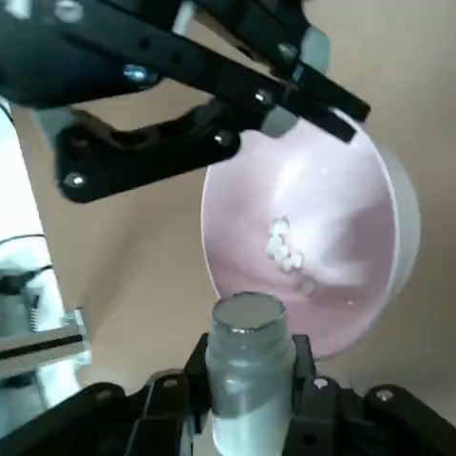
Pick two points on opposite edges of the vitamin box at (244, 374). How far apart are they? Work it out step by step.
Real size ≈ 2.8 cm
Edge pixels: (207, 374), (293, 374)
Size in pixels = 293 - 207 = 86 px
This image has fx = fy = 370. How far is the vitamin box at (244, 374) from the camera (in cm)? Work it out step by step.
Depth = focal length * real size / size in pixels = 370 * 2.8 / 86 = 12.0 cm
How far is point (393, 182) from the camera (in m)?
0.14
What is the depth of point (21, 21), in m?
0.09
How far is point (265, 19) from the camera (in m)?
0.11
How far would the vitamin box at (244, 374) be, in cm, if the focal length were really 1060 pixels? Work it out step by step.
Depth = focal length * real size / size in pixels = 1060 * 2.8 / 86 = 34.5 cm
